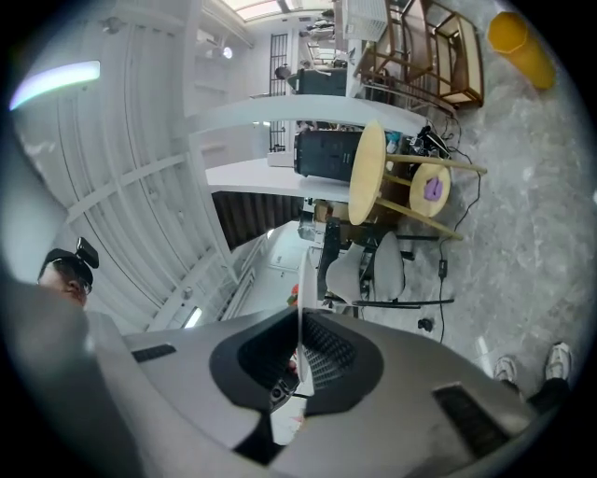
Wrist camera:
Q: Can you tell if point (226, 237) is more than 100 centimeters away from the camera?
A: yes
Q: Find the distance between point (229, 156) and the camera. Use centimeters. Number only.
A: 570.4
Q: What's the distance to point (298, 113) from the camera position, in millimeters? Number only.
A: 960
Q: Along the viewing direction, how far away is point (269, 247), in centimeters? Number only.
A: 458.7
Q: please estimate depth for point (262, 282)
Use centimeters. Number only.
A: 361.5
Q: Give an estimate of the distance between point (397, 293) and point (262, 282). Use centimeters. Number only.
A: 351.3
